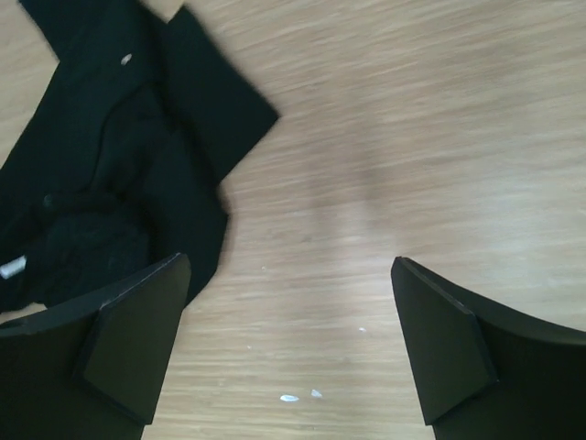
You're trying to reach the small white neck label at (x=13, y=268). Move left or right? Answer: left
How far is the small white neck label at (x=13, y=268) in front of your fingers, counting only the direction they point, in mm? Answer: 120 mm
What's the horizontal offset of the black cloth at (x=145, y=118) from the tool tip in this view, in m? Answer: left: 0.127 m
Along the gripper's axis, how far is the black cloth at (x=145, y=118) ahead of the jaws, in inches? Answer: 7.1 in
